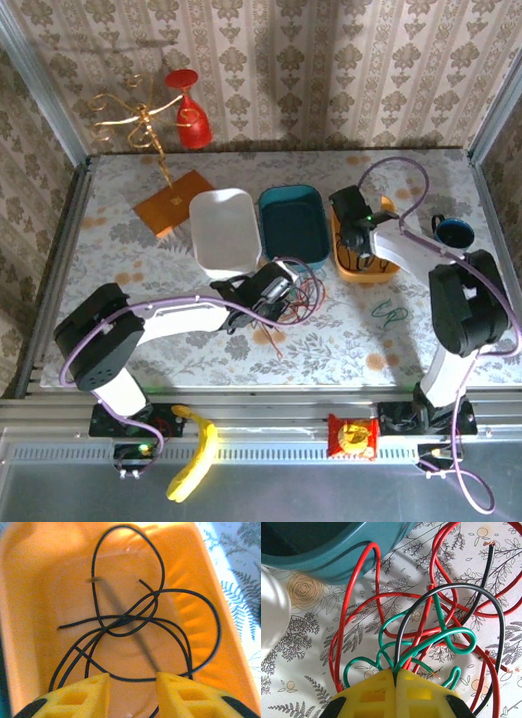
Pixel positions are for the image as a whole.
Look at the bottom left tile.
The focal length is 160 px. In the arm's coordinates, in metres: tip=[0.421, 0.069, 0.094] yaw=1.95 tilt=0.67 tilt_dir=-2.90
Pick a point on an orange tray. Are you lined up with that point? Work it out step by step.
Orange tray: pixel (36, 583)
Where the gripper would land if lowered straight down: (125, 669)
Error right in the picture ≈ -0.086 m
Error up in the picture ≈ 0.083 m
Picture right, in the arm's axes = (cos(yaw), sin(yaw)) = (cos(1.95), sin(1.95)) = (-0.370, 0.929)
Picture up, in the arm's axes = (-sin(yaw), cos(yaw)) = (-0.929, -0.370)
Move = error right · picture right + error up · picture up = -0.086 · (-0.370, 0.929) + 0.083 · (-0.929, -0.370) = (-0.045, -0.111) m
Target = tip + move = (0.421, 0.069) + (-0.045, -0.111) = (0.376, -0.042) m
Distance to move = √((-0.045)² + (-0.111)²) = 0.120 m
Lined up (within 0.02 m)? 0.120 ≥ 0.02, so no
